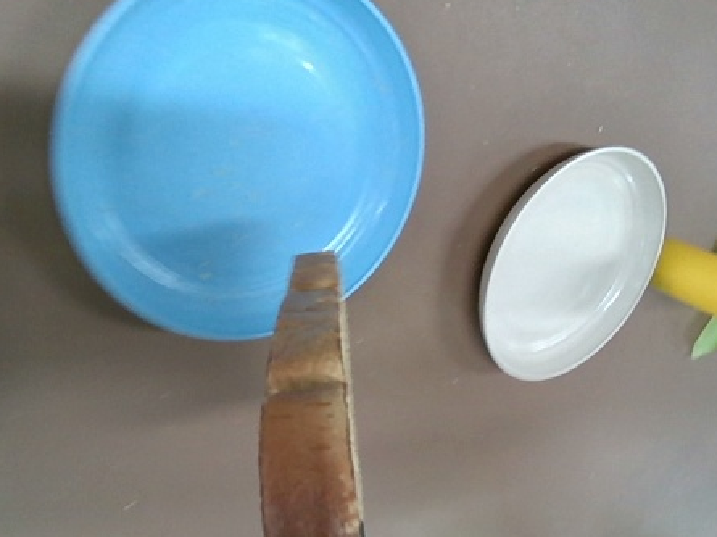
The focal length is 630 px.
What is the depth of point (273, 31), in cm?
31.8
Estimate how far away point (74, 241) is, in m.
0.29
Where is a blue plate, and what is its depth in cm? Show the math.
Position in the image: (237, 113)
Edge pixels: (65, 225), (406, 58)
Size in pixels = √((406 - 65)² + (225 - 58)²) = 380 px
Actual size ≈ 19.7 cm
Distance from the camera = focal length × actual size / size in pixels = 630 × 19.7 / 380 = 32.7 cm
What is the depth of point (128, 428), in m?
0.38
